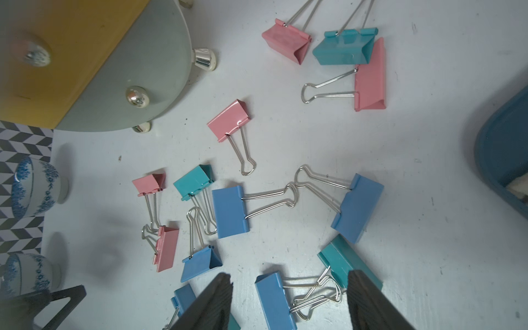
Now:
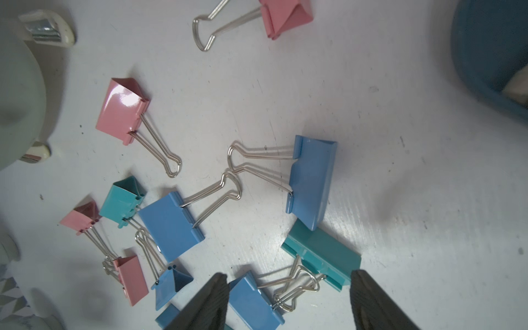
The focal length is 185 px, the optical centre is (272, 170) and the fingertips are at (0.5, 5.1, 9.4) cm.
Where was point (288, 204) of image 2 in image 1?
[334, 221]
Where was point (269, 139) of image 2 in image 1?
[332, 170]
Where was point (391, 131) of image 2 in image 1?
[425, 191]
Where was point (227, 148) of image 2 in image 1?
[297, 167]
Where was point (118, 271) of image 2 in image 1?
[161, 237]
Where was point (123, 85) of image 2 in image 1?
[240, 104]
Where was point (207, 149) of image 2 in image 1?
[281, 163]
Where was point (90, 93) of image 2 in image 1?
[207, 101]
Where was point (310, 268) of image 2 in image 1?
[337, 280]
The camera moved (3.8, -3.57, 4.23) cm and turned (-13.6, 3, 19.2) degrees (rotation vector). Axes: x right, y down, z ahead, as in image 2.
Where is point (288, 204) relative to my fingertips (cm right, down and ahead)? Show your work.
Match in image 1: (334, 221)
Lens distortion: small
Without the rotation = (334, 221) rotated by (13.6, -3, -19.2) degrees = (328, 156)
Disparity in y = 156 - 204 = -48 px
Pixels from centre = 156 - 170 = -14 px
Depth = (focal length * move down - pixels from centre * move ahead) / disparity = (185 * (-3.57) - (-14) * 4.23) / (-48) = (-660.45 - (-59.22)) / (-48) = -601.23 / (-48) = 12.5 cm
Right of the camera = (x - centre x) * depth / focal length = (288 - 272) * 12.5 / 185 = 1.1 cm
Down from the camera = (y - centre y) * depth / focal length = (204 - 170) * 12.5 / 185 = 2.3 cm
From the fingertips = (right, down, depth) - fingertips = (1.1, 2.3, 12.5) - (0.5, 5.1, 9.4) = (0.6, -2.8, 3.1) cm
Between the fingers? no
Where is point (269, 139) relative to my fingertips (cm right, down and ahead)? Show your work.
Match in image 1: (332, 170)
Lens distortion: small
Without the rotation = (332, 170) rotated by (13.6, -3, -19.2) degrees = (313, 107)
Disparity in x = 313 - 269 = 44 px
Pixels from centre = 313 - 272 = 41 px
Depth = (focal length * move right - pixels from centre * move ahead) / disparity = (185 * 3.8 - 41 * 4.23) / 44 = (703 - 173.43) / 44 = 529.57 / 44 = 12.0 cm
Right of the camera = (x - centre x) * depth / focal length = (269 - 272) * 12.0 / 185 = -0.2 cm
Down from the camera = (y - centre y) * depth / focal length = (139 - 170) * 12.0 / 185 = -2.0 cm
From the fingertips = (right, down, depth) - fingertips = (-0.2, -2.0, 12.0) - (0.5, 5.1, 9.4) = (-0.7, -7.1, 2.6) cm
Between the fingers? no
